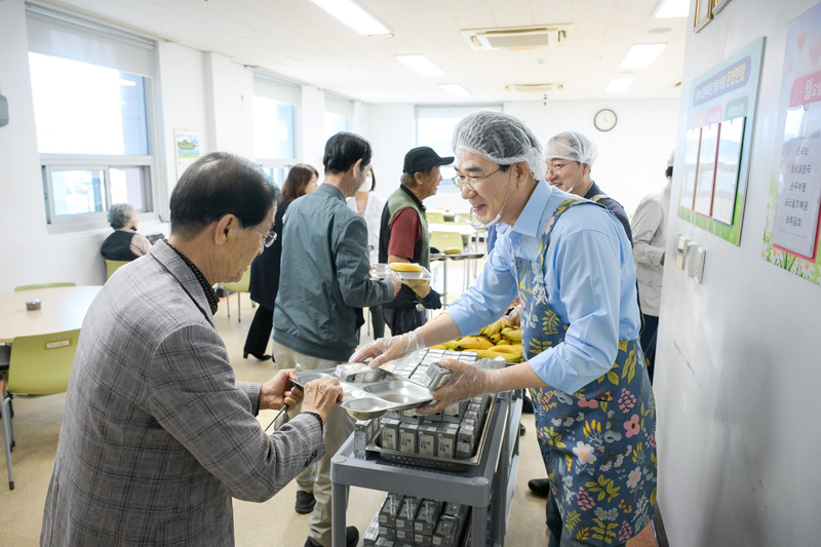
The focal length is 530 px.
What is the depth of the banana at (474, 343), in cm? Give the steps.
Edges: (458, 343), (492, 343)
True span ≈ 16.2 cm
Span in the image = 492 − 458 = 34 px
Distance = focal length × true span / span in the image = 530 × 16.2 / 34 = 252.5 cm
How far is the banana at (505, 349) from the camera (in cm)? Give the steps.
Edges: (487, 349), (522, 351)
True span ≈ 15.9 cm
Span in the image = √((522 − 487)² + (351 − 349)²) = 35 px
Distance = focal length × true span / span in the image = 530 × 15.9 / 35 = 240.8 cm
